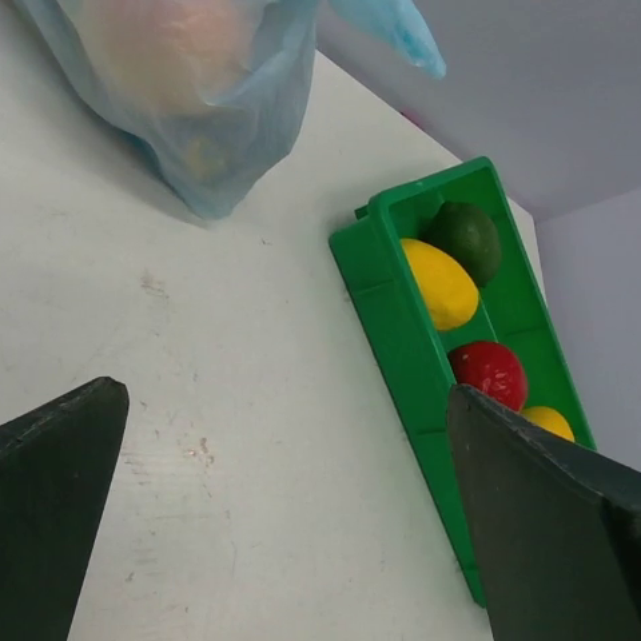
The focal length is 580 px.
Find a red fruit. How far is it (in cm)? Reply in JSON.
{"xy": [484, 361], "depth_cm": 47.8}
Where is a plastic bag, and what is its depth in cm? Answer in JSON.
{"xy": [190, 70], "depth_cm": 24.6}
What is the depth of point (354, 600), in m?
0.386
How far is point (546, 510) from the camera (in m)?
0.087
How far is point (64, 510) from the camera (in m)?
0.114
